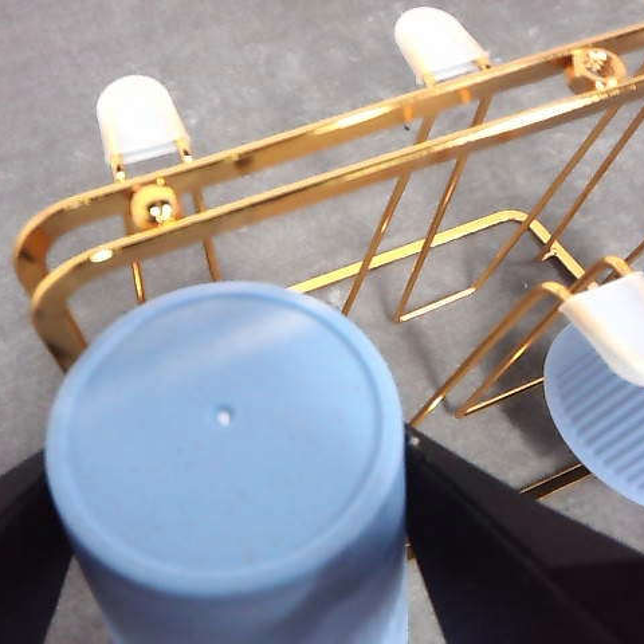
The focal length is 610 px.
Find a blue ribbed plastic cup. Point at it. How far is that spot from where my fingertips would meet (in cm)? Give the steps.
Where the fingertips would meet: pixel (240, 445), depth ≈ 13.3 cm
Blue ribbed plastic cup: pixel (226, 442), depth ≈ 9.0 cm
Ahead = object depth - fingertip depth = 9.0 - 13.3 = -4.3 cm
Right of the fingertips ≈ -0.2 cm
Down from the fingertips ≈ -0.9 cm
Straight-line distance = √(ahead² + right² + down²) = √((-4.3)² + (-0.2)² + (-0.9)²) = 4.4 cm
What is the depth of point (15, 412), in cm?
27.0
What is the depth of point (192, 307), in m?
0.106
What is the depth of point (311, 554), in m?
0.079
